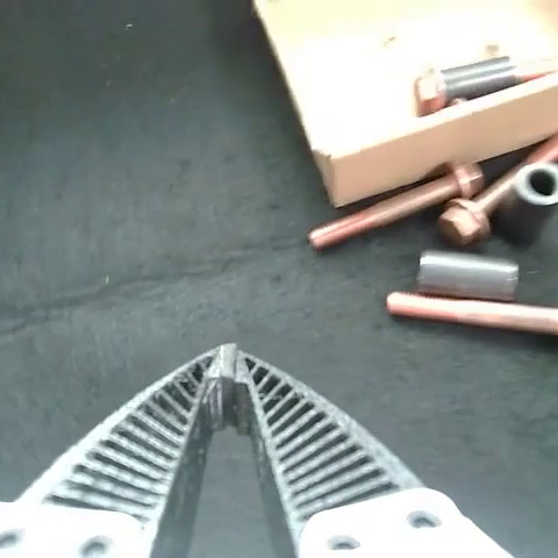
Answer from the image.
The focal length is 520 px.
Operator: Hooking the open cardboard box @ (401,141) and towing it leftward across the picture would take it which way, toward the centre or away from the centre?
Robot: Toward the centre.
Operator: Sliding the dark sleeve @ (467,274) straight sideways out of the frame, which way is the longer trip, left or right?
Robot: Left.
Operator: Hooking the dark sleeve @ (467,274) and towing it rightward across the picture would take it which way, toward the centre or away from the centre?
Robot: Away from the centre.
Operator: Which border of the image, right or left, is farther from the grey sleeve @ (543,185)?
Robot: Left.
